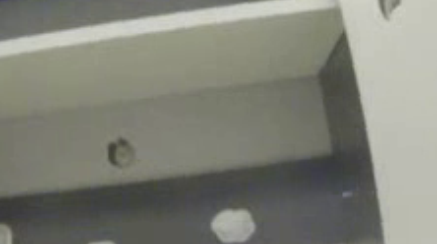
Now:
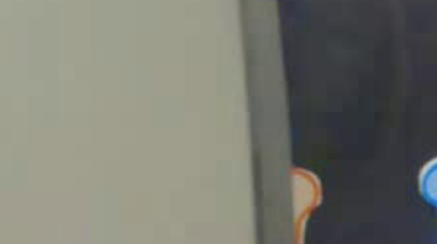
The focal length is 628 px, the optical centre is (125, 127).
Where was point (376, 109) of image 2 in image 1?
out of view
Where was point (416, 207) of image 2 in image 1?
out of view
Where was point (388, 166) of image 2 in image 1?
out of view
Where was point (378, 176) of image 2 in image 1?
out of view
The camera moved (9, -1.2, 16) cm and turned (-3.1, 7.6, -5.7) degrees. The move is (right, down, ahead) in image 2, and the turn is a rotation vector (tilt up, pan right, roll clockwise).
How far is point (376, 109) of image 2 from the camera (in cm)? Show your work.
Match in image 1: out of view, so can't triangulate
Estimated depth ≈ 69.5 cm
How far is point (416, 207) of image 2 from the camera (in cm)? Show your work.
Match in image 1: out of view, so can't triangulate
Estimated depth ≈ 68.9 cm
